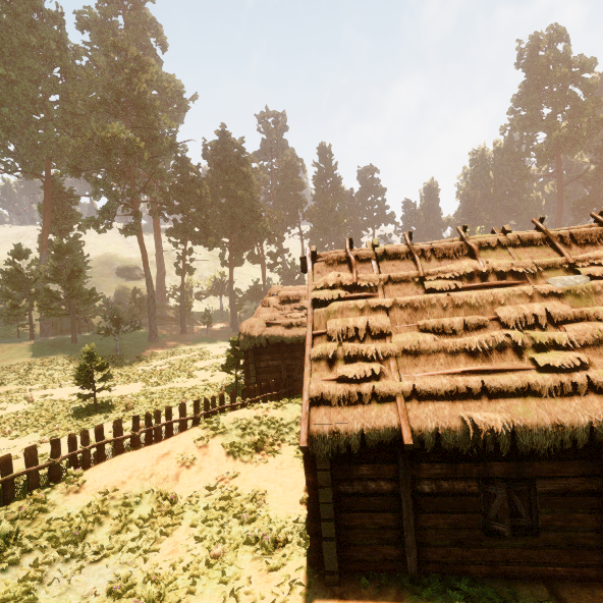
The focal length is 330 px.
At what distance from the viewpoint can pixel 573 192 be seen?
7779 cm

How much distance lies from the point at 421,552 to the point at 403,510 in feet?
3.36

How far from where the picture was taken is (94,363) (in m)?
17.3

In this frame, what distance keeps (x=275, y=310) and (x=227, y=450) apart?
8460 millimetres

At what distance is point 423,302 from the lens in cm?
878

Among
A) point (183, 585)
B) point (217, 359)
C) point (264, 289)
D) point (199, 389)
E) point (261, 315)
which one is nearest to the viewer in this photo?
point (183, 585)

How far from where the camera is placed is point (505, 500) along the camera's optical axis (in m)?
6.65

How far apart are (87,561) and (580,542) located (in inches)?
445

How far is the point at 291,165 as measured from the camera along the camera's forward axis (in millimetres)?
67223

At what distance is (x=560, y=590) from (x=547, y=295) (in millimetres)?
6333

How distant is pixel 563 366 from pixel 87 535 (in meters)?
12.7

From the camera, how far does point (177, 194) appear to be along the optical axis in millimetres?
42847

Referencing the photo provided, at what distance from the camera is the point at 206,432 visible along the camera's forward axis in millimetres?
13555

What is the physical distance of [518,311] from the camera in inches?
316

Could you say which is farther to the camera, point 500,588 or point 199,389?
point 199,389

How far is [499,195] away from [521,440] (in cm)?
8651

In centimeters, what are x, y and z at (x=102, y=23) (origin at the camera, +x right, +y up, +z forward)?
(-3202, 4459, 5350)

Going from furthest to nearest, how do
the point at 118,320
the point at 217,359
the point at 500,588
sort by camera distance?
the point at 118,320, the point at 217,359, the point at 500,588

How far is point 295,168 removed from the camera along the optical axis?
66322 mm

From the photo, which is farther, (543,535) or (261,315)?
(261,315)

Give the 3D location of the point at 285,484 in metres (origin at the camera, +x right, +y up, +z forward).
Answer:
(-0.54, -6.26, 11.08)

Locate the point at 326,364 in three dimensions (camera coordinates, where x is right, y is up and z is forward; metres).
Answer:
(0.62, -1.56, 8.07)

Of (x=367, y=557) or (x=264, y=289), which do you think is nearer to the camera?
(x=367, y=557)
